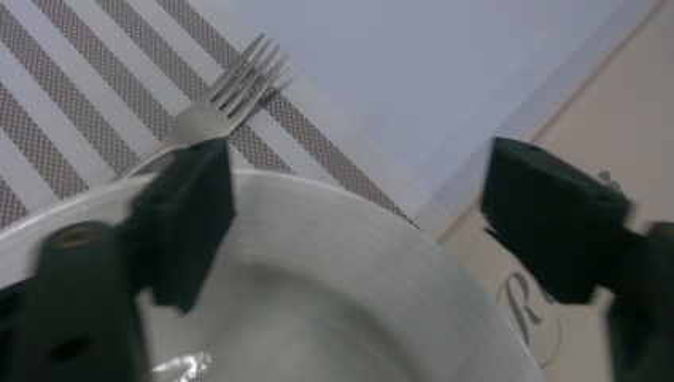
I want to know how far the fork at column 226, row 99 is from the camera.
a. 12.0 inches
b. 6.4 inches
b
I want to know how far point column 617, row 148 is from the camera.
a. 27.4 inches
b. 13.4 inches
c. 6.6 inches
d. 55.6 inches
c
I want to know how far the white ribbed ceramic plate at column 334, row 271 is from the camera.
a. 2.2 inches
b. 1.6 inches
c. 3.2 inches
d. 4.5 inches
d
